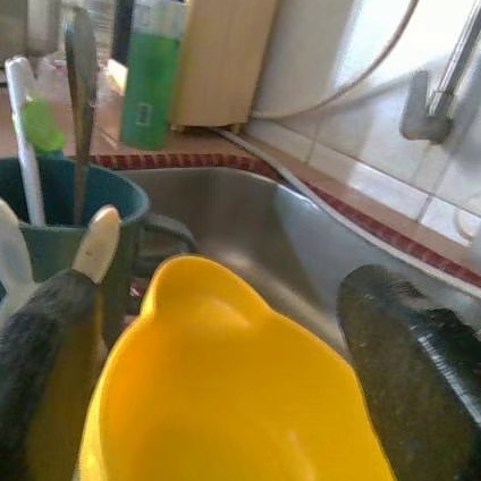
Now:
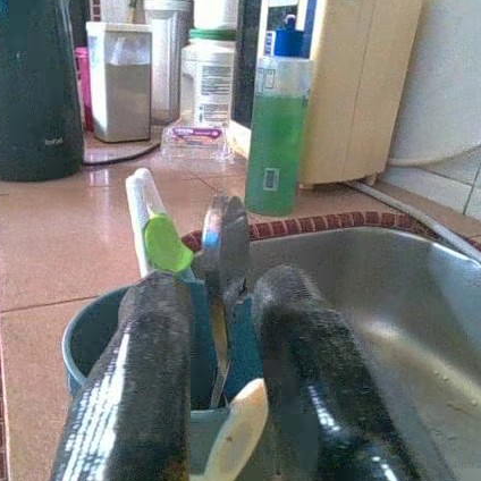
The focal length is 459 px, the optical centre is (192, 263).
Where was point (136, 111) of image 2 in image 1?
[10, 36]
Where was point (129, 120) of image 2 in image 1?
[3, 45]
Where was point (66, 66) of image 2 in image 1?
out of view
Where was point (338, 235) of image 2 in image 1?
[202, 173]
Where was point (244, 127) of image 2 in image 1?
[121, 66]
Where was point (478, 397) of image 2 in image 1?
[304, 311]
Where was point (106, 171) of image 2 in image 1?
out of view
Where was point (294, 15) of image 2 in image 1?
out of view
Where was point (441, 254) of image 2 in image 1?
[285, 194]
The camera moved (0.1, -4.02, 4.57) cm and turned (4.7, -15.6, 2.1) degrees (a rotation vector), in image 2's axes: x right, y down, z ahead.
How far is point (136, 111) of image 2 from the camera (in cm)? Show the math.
Match in image 1: (10, 36)
Lens distortion: small
With the camera's turn undone = (10, 36) rotated by (-4.7, 15.6, -2.1) degrees = (141, 98)
Parallax in y = 98 − 111 = -13 px
Pixels from centre = 98 − 263 = -165 px
Depth = (focal length × move down − pixels from centre × move ahead) ÷ parallax = (459 × (-4.02) − (-165) × 4.57) ÷ (-13) = (-1845.18 − (-754.05)) ÷ (-13) = -1091.13 ÷ (-13) = 83.9 cm
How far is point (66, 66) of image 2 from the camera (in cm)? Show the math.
Match in image 1: out of view, so can't triangulate
Depth ≈ 60.1 cm
